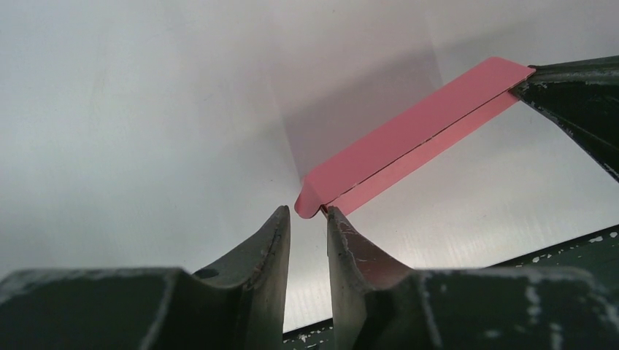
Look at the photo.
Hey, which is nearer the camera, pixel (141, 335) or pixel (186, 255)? Pixel (141, 335)
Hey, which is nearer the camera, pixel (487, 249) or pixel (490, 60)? Pixel (490, 60)
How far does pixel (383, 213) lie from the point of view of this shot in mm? 247 millimeters
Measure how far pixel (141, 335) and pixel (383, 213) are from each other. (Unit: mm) 230 millimeters
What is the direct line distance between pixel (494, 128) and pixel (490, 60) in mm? 99 millimeters
